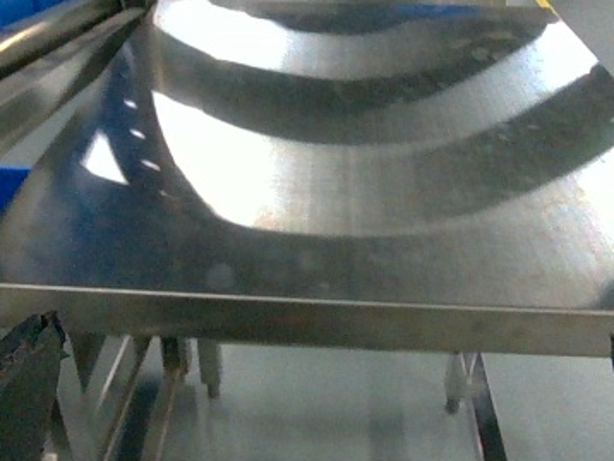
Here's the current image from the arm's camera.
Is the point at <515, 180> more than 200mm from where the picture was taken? yes
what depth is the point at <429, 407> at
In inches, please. 54.6in
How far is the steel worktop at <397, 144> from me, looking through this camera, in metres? 0.598m
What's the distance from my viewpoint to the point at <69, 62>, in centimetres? 66.1cm
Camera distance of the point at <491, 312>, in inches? 16.5in
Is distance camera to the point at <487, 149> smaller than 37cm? no
